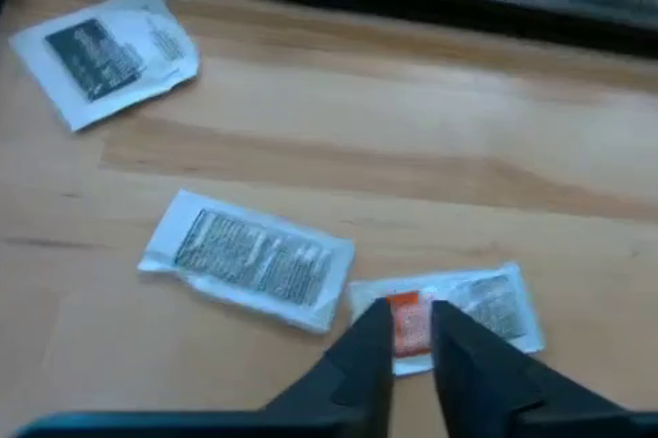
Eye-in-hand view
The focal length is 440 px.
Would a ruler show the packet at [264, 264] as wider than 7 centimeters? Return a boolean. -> false
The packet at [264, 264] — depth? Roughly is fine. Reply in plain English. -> The distance from the camera to the packet at [264, 264] is 14 centimeters.
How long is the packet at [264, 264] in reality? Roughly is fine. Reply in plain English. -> The longest side of the packet at [264, 264] is approximately 6 centimeters.
